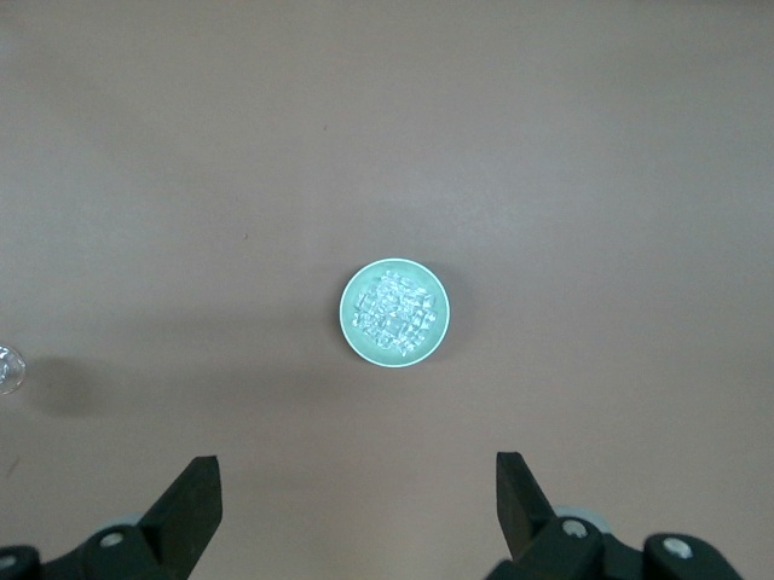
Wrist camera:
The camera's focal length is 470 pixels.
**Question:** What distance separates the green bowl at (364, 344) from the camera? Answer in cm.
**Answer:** 60.4 cm

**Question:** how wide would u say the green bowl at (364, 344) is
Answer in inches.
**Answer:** 5.4 in

